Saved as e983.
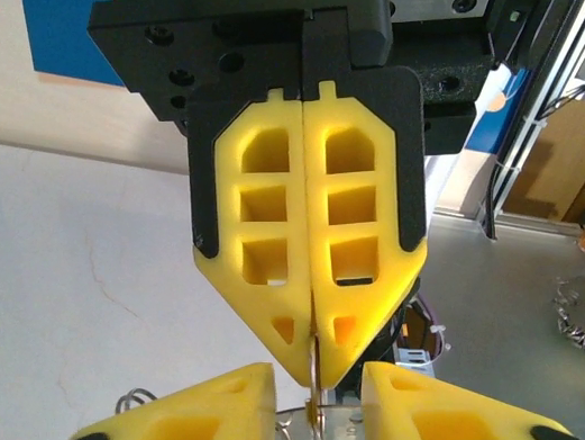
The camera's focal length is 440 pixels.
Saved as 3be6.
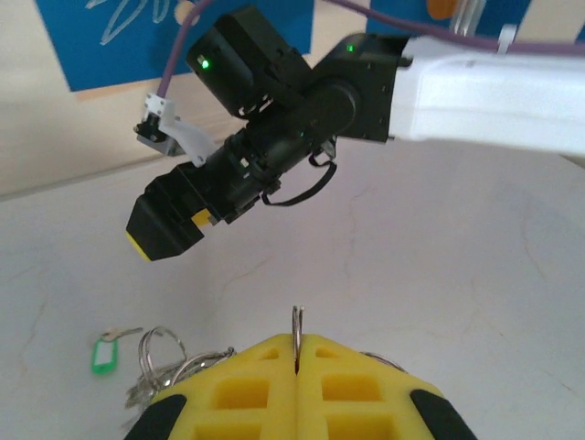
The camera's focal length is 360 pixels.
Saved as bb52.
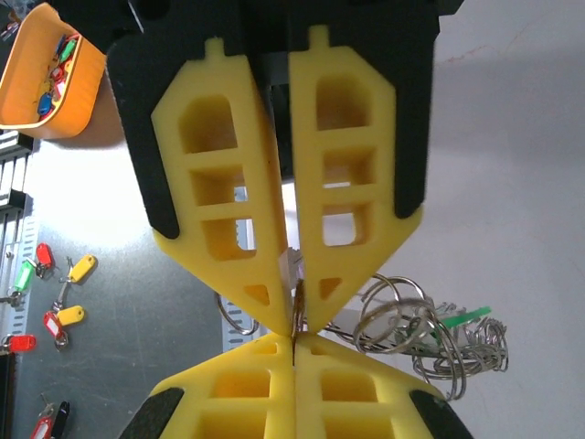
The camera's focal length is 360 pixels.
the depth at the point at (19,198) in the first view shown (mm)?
Somewhere near 650mm.
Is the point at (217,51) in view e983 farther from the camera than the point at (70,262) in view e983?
no
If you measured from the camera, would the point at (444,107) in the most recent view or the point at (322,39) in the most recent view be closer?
Pretty sure it's the point at (322,39) in the most recent view.
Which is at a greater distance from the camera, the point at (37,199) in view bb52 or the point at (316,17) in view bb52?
That's the point at (37,199) in view bb52.
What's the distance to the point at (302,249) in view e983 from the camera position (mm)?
That's 92mm.
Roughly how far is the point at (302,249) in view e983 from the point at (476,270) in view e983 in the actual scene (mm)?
I get 650mm.
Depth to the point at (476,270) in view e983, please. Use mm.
673mm.
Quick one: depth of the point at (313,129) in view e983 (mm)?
About 92mm from the camera.
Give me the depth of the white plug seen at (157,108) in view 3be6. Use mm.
The camera is 314mm from the white plug seen at (157,108) in view 3be6.
